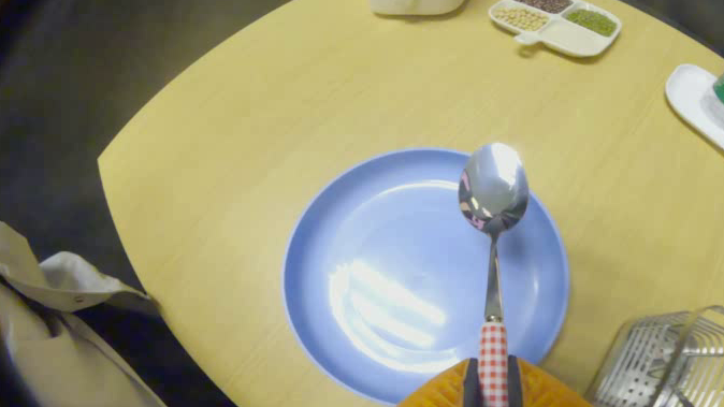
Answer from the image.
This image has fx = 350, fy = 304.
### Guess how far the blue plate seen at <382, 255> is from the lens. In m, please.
0.278 metres

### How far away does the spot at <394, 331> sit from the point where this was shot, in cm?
25.2 centimetres

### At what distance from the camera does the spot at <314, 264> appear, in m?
0.284 metres

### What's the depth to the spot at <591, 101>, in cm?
29.3 centimetres

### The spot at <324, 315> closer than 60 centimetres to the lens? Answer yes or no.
yes

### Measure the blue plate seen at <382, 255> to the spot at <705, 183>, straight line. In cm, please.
32.4 centimetres

